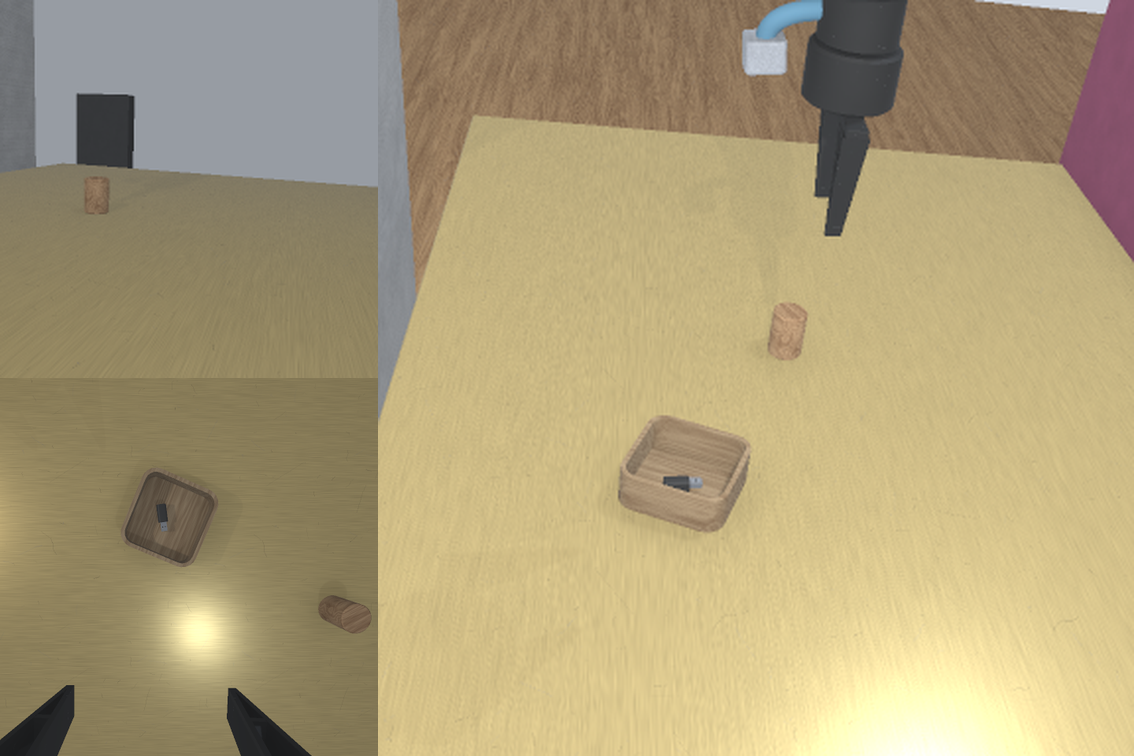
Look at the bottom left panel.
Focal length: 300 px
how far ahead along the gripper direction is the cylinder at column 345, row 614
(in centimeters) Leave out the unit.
25.1
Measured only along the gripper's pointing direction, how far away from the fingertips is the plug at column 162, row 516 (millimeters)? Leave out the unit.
283
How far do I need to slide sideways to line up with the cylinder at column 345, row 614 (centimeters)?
right: 23.6
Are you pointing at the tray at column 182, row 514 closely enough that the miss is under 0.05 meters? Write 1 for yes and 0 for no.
0
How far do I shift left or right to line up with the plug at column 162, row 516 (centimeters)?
right: 1.2
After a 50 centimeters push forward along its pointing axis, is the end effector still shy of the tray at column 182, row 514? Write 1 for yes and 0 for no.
0
